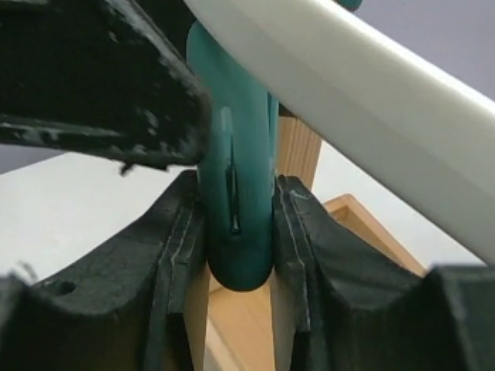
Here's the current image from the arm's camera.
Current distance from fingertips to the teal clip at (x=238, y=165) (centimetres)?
3.2 centimetres
